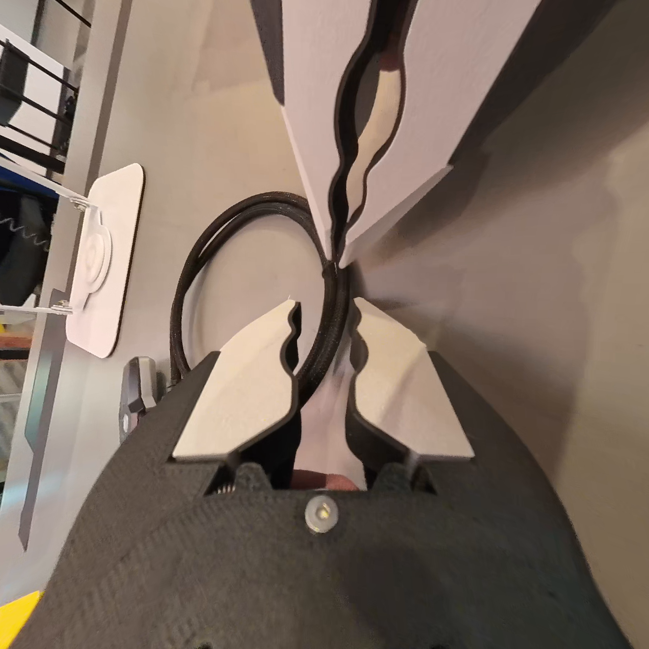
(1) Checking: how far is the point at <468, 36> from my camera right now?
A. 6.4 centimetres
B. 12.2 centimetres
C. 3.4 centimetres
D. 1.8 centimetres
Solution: A
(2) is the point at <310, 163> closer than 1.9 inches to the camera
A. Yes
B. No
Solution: B
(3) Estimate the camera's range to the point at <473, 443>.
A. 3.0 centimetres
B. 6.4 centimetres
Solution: B
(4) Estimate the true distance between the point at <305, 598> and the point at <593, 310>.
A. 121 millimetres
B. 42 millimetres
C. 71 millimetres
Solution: A
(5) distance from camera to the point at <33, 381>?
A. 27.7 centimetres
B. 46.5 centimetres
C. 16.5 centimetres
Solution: B
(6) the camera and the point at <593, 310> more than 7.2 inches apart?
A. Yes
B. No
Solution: B
